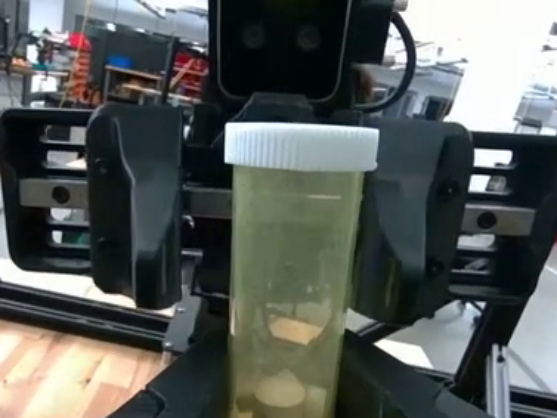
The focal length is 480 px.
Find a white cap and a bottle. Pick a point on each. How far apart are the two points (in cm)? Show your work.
White cap: at (268, 145), depth ≈ 7.7 cm
Bottle: at (300, 163), depth ≈ 7.7 cm
Difference in the image plane ≈ 0.6 cm
Depth difference = 7.7 - 7.7 = 0.0 cm
Distance = √(difference in the image plane² + depth difference²) = √(0.6² + 0.0²) = 0.6 cm
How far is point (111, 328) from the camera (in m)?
0.647
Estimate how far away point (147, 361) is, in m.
0.624
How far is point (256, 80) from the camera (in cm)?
17.9
